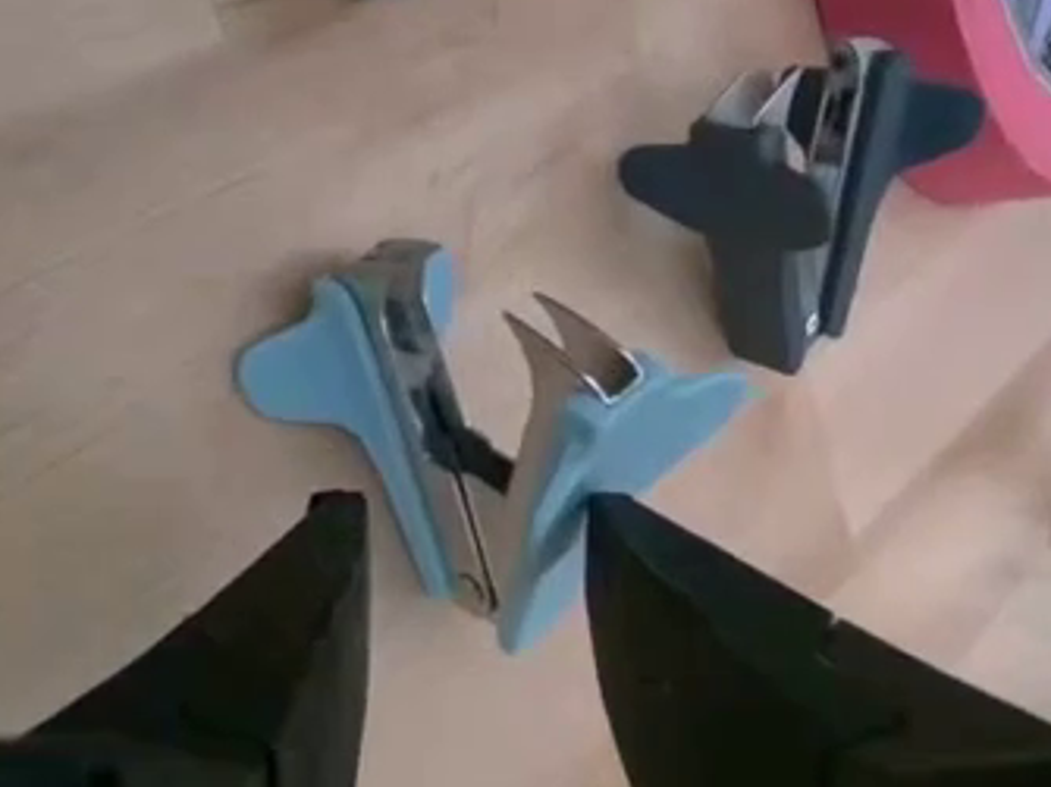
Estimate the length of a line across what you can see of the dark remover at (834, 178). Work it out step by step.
True span ≈ 4.9 cm
Edge pixels: (714, 258), (968, 91)
Span in pixels = √((968 − 714)² + (258 − 91)²) = 304 px
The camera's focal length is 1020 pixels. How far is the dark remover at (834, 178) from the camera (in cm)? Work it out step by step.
Depth = focal length × true span ÷ span in pixels = 1020 × 4.9 ÷ 304 = 16.4 cm
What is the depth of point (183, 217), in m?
0.124
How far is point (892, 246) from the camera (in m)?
0.215
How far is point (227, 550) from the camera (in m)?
0.129
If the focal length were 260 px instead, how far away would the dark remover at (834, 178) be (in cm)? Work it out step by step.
Depth = focal length × true span ÷ span in pixels = 260 × 4.9 ÷ 304 = 4.2 cm
